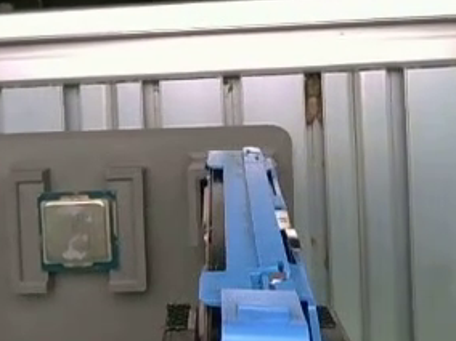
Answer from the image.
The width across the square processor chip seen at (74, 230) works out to 3.6 centimetres.
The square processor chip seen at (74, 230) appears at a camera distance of 29.9 centimetres.
